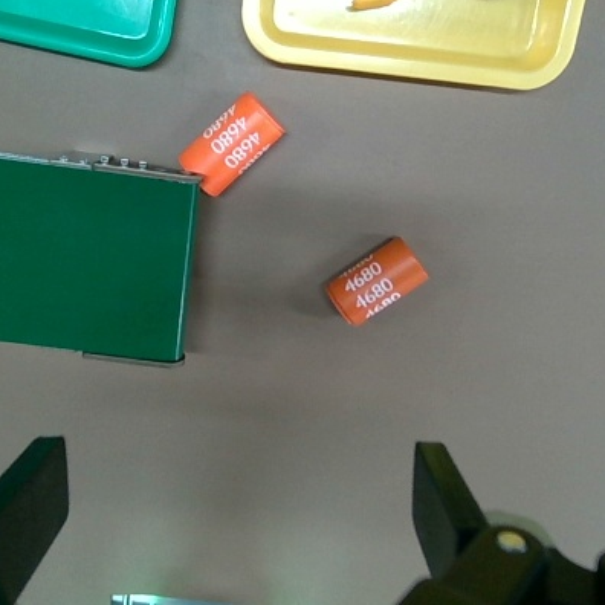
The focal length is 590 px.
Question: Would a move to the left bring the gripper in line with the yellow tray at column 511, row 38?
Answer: No

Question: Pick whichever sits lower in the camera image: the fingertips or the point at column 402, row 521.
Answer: The point at column 402, row 521.

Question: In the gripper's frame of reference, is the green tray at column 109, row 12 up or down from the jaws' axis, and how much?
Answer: Up 8.2 in.

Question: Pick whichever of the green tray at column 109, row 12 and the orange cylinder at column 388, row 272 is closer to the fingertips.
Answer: The orange cylinder.

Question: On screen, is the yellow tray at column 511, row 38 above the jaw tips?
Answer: Yes.

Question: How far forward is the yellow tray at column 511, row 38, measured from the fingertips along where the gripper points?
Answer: About 13.7 in.

